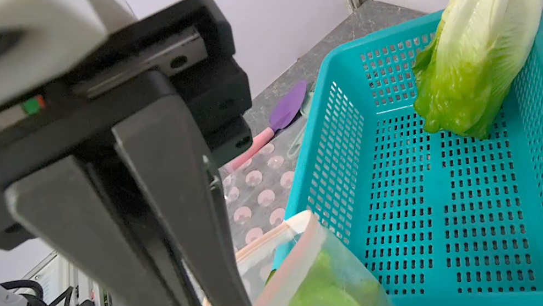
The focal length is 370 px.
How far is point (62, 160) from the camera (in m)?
0.093
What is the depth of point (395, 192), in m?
0.463
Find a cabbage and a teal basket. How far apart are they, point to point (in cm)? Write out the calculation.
Cabbage: pixel (467, 66), depth ≈ 38.6 cm
Teal basket: pixel (482, 230), depth ≈ 39.0 cm
Offset across the image ≈ 16.0 cm
Depth offset = 39.0 − 38.6 = 0.4 cm
Total distance = √(offset across the image² + depth offset²) = √(16.0² + 0.4²) = 16.0 cm
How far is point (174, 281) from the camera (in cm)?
10.3
